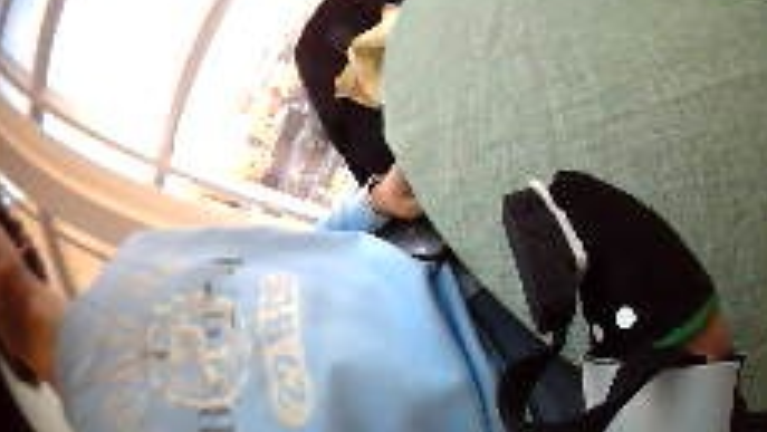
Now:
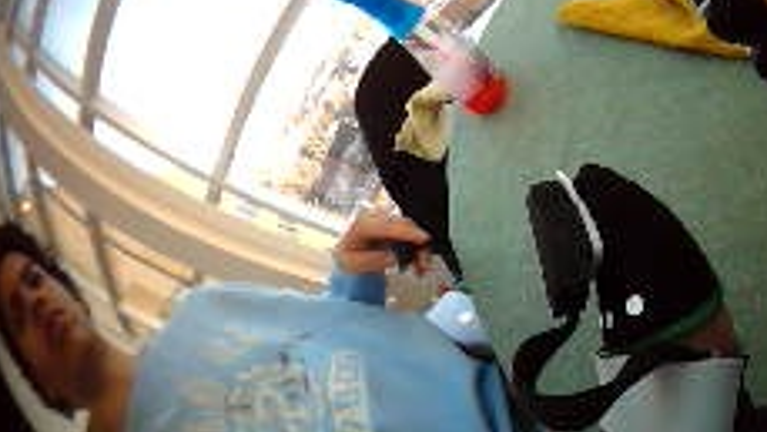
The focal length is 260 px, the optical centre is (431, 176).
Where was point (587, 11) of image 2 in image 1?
out of view
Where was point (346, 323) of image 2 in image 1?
[284, 246]
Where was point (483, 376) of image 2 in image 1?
[435, 279]
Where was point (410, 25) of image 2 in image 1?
moved
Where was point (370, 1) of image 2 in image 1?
moved
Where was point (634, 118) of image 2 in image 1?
out of view
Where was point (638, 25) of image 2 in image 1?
out of view
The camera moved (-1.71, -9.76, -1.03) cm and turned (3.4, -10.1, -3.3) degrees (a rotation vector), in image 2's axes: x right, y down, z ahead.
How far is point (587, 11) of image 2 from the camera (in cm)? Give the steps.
Same point in image 1: out of view, so can't triangulate
Depth ≈ 23.1 cm
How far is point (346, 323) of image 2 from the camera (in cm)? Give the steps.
Same point in image 1: (284, 246)
Lens distortion: too large to triangulate
Depth ≈ 29.9 cm
